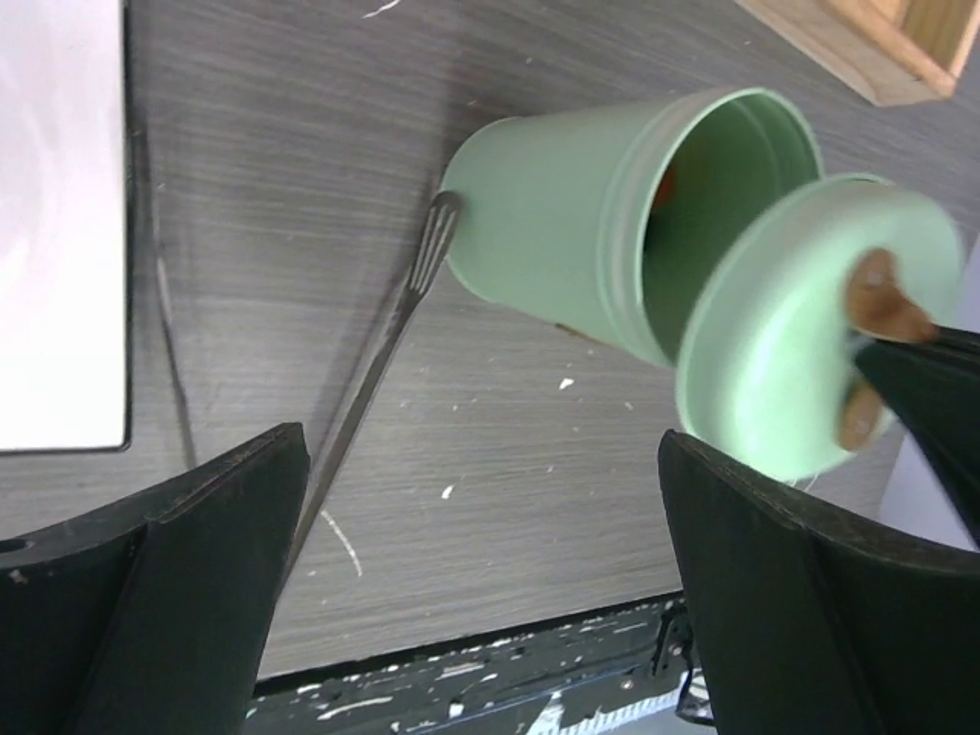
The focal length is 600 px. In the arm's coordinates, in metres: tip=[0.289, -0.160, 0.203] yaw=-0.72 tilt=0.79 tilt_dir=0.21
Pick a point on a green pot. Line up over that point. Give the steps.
Green pot: pixel (553, 245)
Going straight down, the gripper lands at: (293, 313)
Offset right in the image ~ 0.076 m
Offset up in the image ~ 0.039 m
Image right, in the arm's axes = (cos(yaw), sin(yaw)) = (cos(-0.72), sin(-0.72)) = (0.752, -0.659)
Image up, in the arm's axes = (-sin(yaw), cos(yaw)) = (0.659, 0.752)
Move = offset right * image right + offset up * image up = 0.076 * (0.752, -0.659) + 0.039 * (0.659, 0.752) = (0.083, -0.021) m
Goal = tip + move = (0.289, -0.160) + (0.083, -0.021) = (0.372, -0.181) m
Length of the move = sqrt(0.083**2 + (-0.021)**2) = 0.086 m
Already lined up (within 0.02 m)? 0.086 >= 0.02, so no
